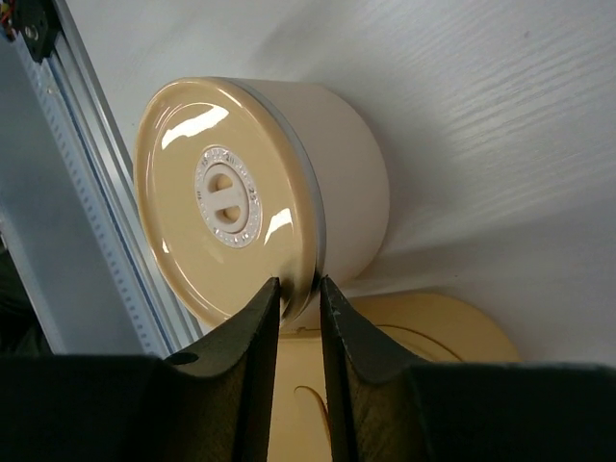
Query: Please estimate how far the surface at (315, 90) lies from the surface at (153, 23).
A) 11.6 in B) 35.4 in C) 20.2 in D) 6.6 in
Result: D) 6.6 in
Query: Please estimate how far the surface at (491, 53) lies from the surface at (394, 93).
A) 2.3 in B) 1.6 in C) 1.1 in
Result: B) 1.6 in
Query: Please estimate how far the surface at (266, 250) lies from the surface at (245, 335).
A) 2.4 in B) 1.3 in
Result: A) 2.4 in
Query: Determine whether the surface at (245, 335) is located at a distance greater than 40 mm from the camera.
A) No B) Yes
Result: B) Yes
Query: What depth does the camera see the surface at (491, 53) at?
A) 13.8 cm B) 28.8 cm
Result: A) 13.8 cm
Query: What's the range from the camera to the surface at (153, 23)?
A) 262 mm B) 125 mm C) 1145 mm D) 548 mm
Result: A) 262 mm
